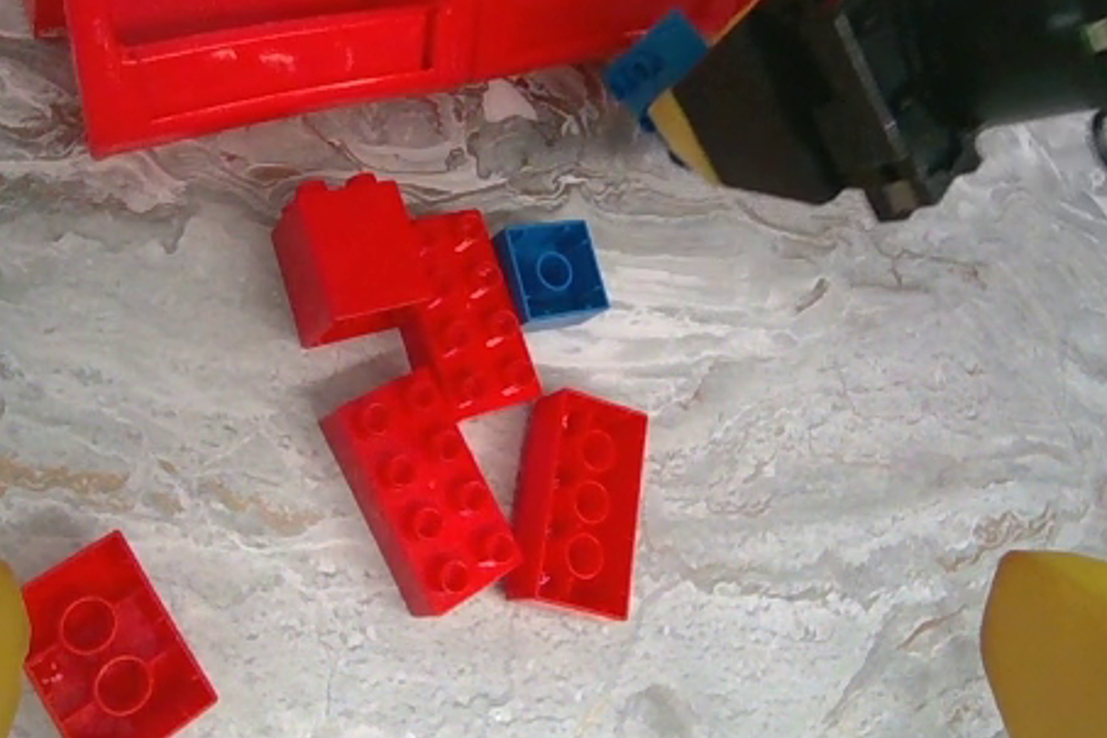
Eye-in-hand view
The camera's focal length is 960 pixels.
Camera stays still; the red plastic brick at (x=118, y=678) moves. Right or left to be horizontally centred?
right
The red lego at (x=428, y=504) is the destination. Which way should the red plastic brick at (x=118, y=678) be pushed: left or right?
right
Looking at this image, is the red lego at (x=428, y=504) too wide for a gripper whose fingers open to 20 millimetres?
yes
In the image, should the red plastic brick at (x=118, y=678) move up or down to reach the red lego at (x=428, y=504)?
up
